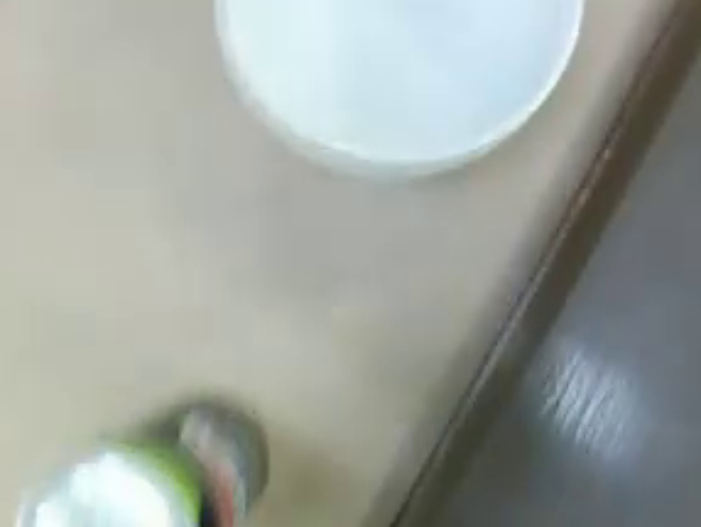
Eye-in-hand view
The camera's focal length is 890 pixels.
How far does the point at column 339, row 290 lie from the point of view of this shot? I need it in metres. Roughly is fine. 0.33 m
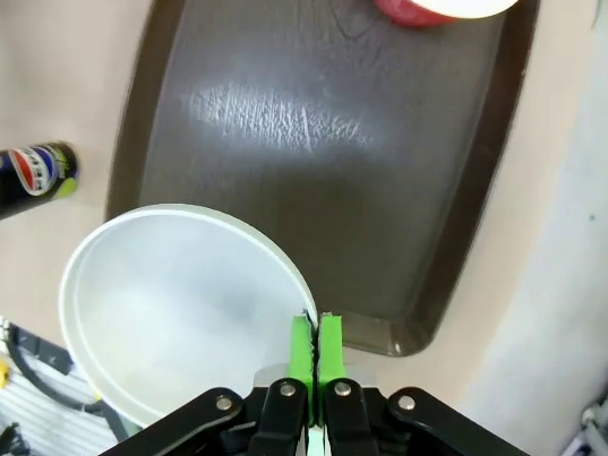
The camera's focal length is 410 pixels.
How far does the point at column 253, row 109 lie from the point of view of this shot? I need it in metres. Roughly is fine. 0.31 m
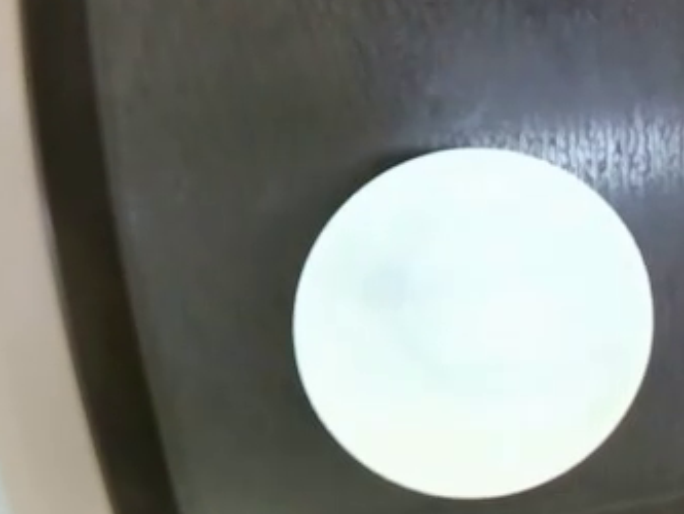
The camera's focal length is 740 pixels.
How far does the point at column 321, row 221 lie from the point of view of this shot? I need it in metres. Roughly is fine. 0.28 m
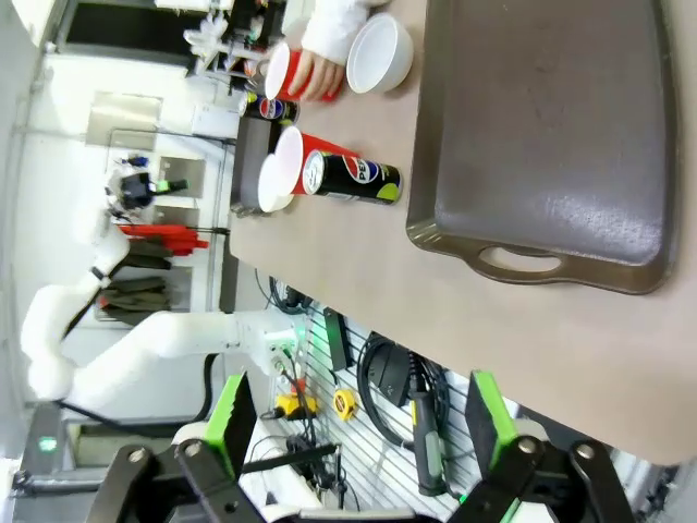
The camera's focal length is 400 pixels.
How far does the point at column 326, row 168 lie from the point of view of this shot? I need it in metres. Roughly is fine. 0.43 m
